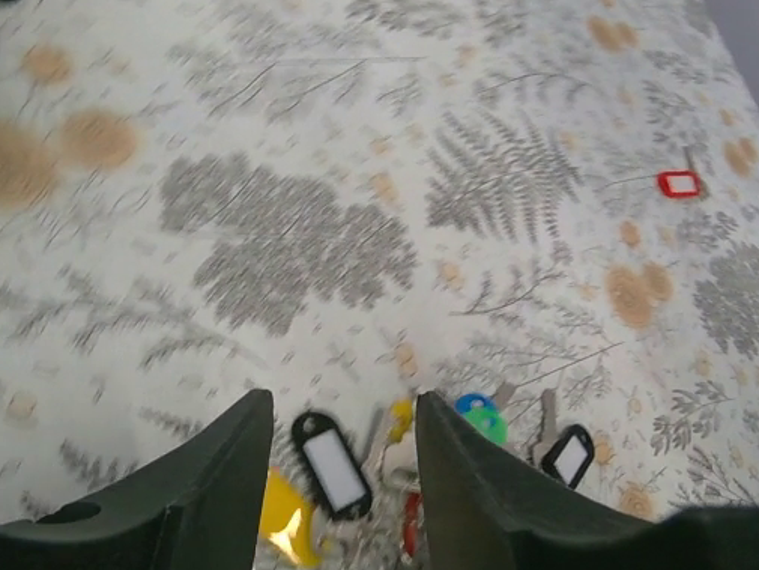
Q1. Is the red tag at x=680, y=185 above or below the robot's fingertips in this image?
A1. Above

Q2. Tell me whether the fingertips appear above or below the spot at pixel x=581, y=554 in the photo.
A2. Above

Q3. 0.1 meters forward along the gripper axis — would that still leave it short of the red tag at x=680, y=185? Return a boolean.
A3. True

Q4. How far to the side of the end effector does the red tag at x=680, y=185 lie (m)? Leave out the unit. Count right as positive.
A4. +0.267

